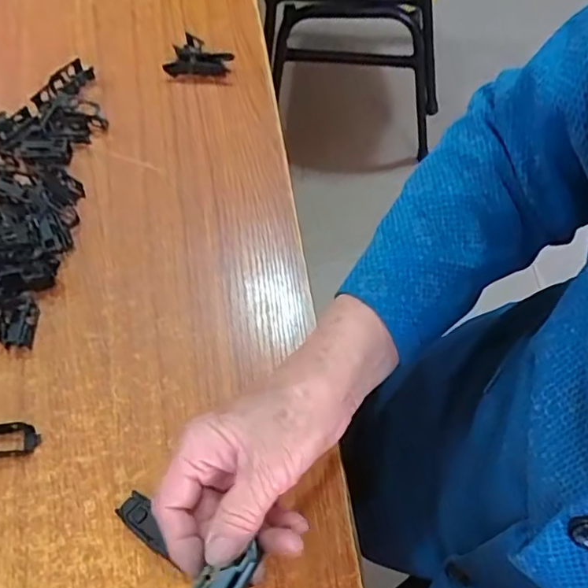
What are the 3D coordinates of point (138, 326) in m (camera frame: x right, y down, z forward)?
(-0.120, 0.032, 0.439)

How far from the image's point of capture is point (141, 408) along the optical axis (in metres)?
0.401

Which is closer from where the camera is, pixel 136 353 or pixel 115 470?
pixel 115 470

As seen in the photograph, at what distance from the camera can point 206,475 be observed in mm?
273

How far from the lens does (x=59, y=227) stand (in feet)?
1.579

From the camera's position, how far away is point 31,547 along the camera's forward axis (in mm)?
350

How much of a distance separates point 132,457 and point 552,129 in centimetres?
32.8

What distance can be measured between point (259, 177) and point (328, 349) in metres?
0.250

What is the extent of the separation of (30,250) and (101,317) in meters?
0.075

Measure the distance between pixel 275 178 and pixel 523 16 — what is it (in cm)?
152.5

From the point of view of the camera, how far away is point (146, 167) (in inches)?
20.69

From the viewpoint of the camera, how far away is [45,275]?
45.4cm

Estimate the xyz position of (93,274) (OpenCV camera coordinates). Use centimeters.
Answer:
(-16.0, -0.7, 46.6)

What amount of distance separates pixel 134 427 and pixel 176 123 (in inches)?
11.50

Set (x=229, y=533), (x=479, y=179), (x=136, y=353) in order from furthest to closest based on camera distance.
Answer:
1. (x=136, y=353)
2. (x=479, y=179)
3. (x=229, y=533)

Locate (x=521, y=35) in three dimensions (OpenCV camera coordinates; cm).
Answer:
(64.1, -67.8, 176.7)

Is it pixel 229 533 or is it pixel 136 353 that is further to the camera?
pixel 136 353

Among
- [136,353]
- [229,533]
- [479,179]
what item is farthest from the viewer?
[136,353]

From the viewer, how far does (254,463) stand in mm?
262

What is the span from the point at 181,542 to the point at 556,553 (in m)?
0.181

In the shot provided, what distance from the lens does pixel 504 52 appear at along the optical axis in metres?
1.769

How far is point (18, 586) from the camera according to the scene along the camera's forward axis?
335 millimetres
